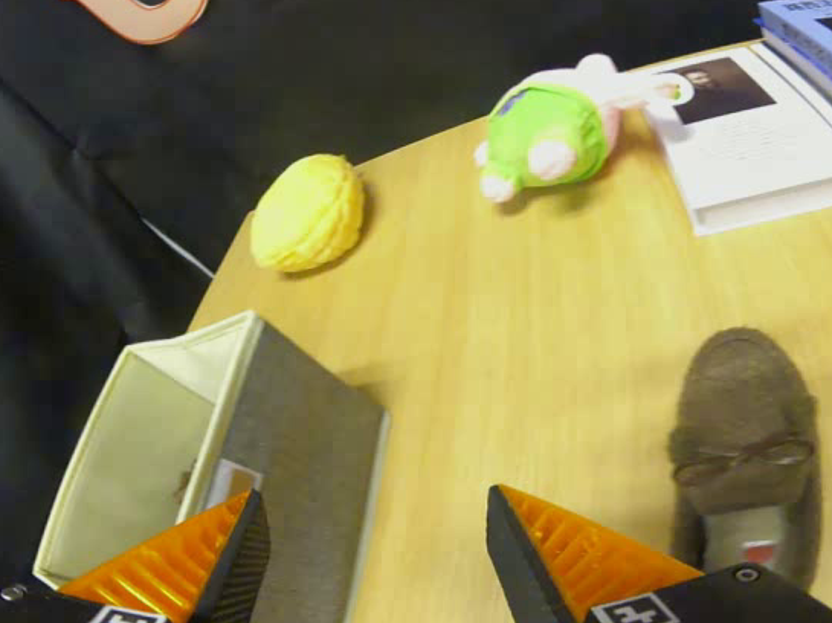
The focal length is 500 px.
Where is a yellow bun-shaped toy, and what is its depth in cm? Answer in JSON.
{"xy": [306, 222], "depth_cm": 56.9}
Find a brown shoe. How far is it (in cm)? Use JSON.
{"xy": [747, 428], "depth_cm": 18.1}
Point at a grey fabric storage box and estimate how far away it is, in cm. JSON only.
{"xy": [225, 413], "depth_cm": 25.7}
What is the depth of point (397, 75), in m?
0.701
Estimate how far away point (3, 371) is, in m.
0.765
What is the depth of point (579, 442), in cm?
29.7
